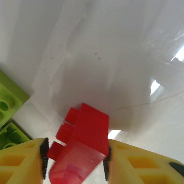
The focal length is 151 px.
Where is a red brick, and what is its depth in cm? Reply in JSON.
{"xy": [80, 143], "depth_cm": 7.3}
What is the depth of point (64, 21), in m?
0.08
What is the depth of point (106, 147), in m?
0.08
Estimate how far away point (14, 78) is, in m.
0.10
